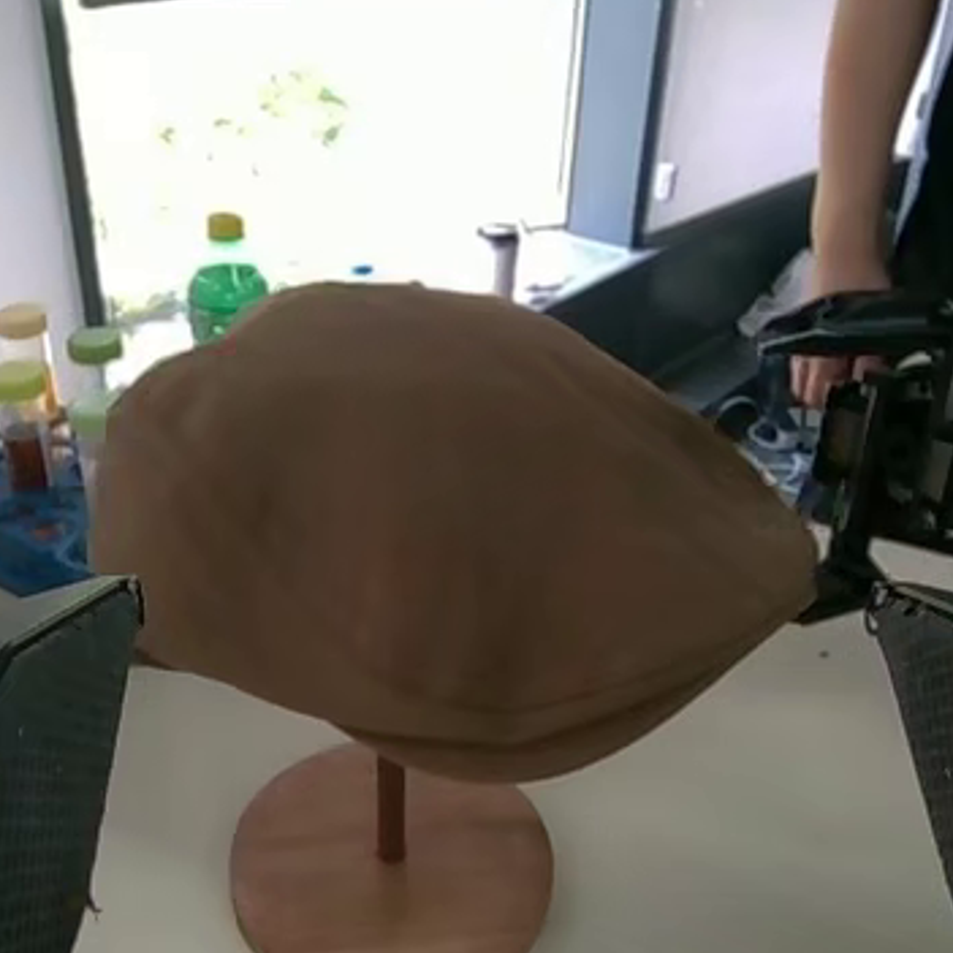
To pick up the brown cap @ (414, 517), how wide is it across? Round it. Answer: 0.14 m
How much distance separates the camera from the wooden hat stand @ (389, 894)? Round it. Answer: 0.44 m
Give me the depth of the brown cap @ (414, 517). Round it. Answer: 0.30 m
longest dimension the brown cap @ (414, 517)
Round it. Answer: 0.20 m
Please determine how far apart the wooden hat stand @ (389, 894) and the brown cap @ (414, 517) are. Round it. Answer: 0.21 m
